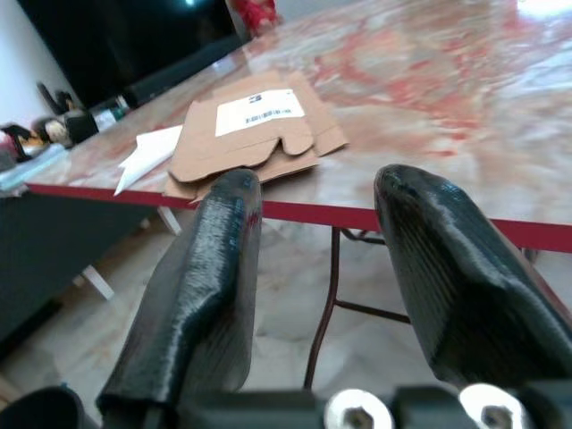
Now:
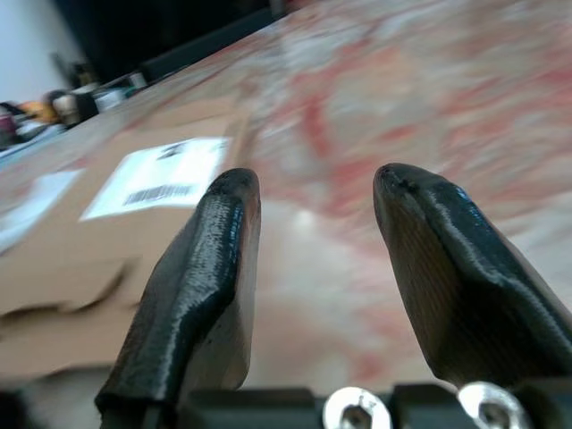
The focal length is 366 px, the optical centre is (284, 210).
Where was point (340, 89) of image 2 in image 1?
[361, 56]
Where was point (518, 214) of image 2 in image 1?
[513, 76]
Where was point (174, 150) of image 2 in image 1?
[259, 97]
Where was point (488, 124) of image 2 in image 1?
[478, 50]
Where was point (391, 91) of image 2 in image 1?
[401, 49]
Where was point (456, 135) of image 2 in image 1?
[460, 58]
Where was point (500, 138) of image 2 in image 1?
[488, 53]
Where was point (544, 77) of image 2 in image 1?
[503, 26]
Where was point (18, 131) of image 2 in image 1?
[24, 150]
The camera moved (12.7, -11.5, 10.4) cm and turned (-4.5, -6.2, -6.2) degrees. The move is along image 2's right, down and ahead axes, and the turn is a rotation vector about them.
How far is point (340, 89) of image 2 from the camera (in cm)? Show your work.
Match in image 1: (361, 56)
Lens distortion: small
With the camera's turn undone = (361, 56) rotated by (4.5, 6.2, 6.2) degrees = (426, 27)
Disparity in x = 426 − 340 = 86 px
Pixels from centre = 426 − 284 = 142 px
Depth = (focal length × move right − pixels from centre × move ahead) / disparity = (366 × 12.7 − 142 × 10.4) / 86 = (4648.2 − 1476.8) / 86 = 3171.4 / 86 = 36.9 cm
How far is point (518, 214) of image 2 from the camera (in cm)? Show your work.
Match in image 1: (513, 76)
Lens distortion: small
With the camera's turn undone = (513, 76) rotated by (4.5, 6.2, 6.2) degrees = (598, 61)
Disparity in y = 61 − 214 = -153 px
Pixels from centre = 61 − 210 = -149 px
Depth = (focal length × move down − pixels from centre × move ahead) / disparity = (366 × (-11.5) − (-149) × 10.4) / (-153) = (-4209 − (-1549.6)) / (-153) = -2659.4 / (-153) = 17.4 cm
